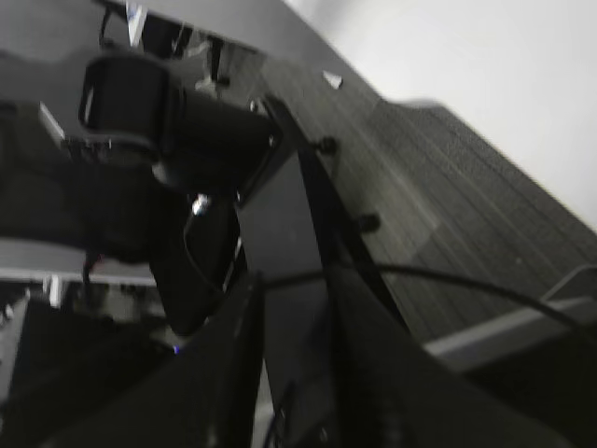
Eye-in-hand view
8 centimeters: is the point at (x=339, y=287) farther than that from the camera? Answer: yes
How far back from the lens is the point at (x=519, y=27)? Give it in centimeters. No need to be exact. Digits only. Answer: 28
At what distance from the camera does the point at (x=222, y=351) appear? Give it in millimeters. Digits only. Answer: 80
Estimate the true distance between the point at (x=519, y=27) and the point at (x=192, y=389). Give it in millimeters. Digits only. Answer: 298
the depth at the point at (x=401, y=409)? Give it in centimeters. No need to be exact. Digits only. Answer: 6
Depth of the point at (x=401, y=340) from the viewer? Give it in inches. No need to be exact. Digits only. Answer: 3
